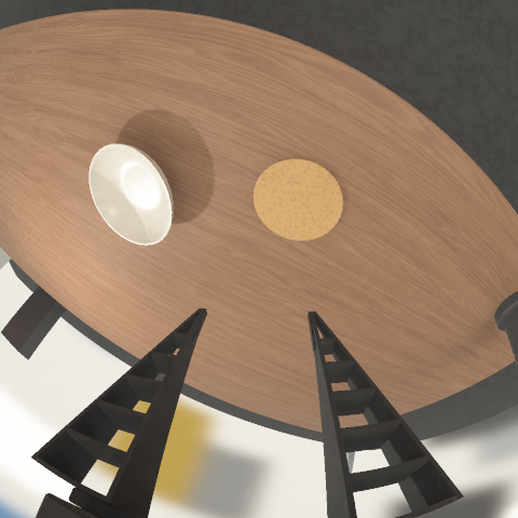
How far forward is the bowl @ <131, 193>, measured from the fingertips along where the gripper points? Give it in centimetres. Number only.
20.7
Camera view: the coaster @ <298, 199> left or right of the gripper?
right
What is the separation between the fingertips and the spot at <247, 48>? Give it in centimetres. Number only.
23.7
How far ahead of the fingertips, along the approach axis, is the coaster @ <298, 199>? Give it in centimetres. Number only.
15.5
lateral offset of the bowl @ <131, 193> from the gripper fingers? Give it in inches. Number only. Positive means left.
8.0
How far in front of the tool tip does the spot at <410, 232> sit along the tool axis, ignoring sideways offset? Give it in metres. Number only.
0.137
